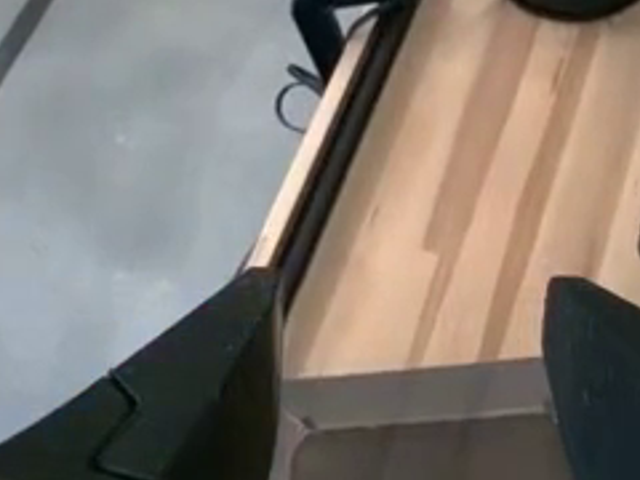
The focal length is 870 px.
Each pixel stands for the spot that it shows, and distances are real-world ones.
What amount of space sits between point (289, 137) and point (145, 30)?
0.511 meters

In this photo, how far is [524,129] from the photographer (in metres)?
0.589

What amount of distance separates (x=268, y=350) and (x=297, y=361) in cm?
48.0

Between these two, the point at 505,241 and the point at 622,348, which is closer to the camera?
the point at 622,348

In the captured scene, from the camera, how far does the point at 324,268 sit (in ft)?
1.929

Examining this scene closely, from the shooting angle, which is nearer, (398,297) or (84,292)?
(398,297)

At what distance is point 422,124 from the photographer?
2.016ft

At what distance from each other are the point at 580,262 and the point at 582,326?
46.5 cm

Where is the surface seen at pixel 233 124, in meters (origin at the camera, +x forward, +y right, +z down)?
(1.806, -0.180, -0.245)

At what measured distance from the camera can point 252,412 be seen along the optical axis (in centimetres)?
8.5

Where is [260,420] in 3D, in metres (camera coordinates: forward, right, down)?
(0.088, -0.006, 0.018)

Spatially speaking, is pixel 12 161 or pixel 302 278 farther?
pixel 12 161

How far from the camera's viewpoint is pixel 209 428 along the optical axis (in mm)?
69

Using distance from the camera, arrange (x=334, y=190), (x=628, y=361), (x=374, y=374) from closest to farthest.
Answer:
(x=628, y=361) < (x=374, y=374) < (x=334, y=190)

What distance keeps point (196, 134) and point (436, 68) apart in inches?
48.81

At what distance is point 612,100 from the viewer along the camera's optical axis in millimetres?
580

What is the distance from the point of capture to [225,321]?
0.297 feet

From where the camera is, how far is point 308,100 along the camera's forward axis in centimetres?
176.9

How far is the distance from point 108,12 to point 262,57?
459 millimetres

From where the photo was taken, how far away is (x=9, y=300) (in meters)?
1.770

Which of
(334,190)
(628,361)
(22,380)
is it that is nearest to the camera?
(628,361)

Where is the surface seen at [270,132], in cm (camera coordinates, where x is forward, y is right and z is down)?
(176.8, -10.0, -22.3)

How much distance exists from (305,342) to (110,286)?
3.976 feet
